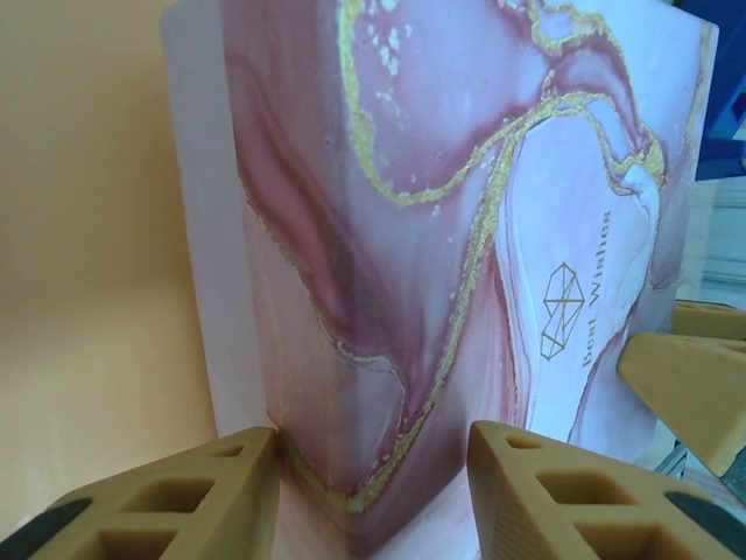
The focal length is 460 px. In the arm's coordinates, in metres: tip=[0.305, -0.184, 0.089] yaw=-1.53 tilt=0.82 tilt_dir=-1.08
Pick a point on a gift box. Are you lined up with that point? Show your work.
Gift box: pixel (436, 189)
Going straight down, the gripper lands at: (372, 443)
Error right in the picture: about 0.001 m
Error up in the picture: about 0.051 m
Picture right, in the arm's axes = (cos(yaw), sin(yaw)) = (cos(-1.53), sin(-1.53)) = (0.041, -0.999)
Picture up, in the arm's axes = (-sin(yaw), cos(yaw)) = (0.999, 0.041)
Move = error right * picture right + error up * picture up = 0.001 * (0.041, -0.999) + 0.051 * (0.999, 0.041) = (0.051, 0.001) m
Goal = tip + move = (0.305, -0.184) + (0.051, 0.001) = (0.356, -0.183) m
Length of the move = sqrt(0.051^2 + 0.001^2) = 0.051 m
Lined up (within 0.02 m)? 0.051 >= 0.02, so no
